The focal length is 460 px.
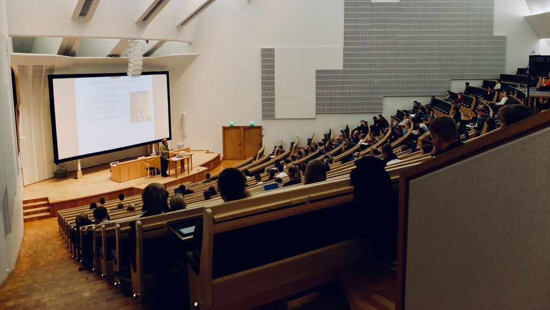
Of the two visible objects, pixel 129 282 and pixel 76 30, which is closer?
pixel 129 282

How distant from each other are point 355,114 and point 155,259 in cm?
1184

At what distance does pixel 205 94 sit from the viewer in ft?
47.2

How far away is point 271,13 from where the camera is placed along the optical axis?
547 inches

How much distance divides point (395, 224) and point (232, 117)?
12.1 m

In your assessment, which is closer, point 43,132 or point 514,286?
point 514,286

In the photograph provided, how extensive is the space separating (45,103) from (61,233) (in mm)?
4302

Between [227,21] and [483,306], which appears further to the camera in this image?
[227,21]

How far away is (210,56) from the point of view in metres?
14.2

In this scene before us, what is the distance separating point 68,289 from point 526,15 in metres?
14.4

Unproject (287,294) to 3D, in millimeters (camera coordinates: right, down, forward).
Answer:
(66, 745, 2482)

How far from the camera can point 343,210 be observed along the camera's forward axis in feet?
8.69

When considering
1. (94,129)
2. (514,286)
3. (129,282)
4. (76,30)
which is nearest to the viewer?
(514,286)

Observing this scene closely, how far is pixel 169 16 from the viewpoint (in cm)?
1206

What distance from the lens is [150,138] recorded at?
13.2m

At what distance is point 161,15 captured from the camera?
1175cm

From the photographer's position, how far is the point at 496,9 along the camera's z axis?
1383 cm

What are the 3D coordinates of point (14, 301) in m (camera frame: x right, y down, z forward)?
(-2.25, 1.26, 4.00)

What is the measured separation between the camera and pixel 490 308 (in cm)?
142

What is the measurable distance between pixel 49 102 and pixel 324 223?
10.3 metres

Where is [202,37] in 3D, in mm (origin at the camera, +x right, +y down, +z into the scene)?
(-2192, -3550, 14055)

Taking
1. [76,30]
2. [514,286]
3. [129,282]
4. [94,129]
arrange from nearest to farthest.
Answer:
1. [514,286]
2. [129,282]
3. [76,30]
4. [94,129]

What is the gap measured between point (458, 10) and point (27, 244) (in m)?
12.7
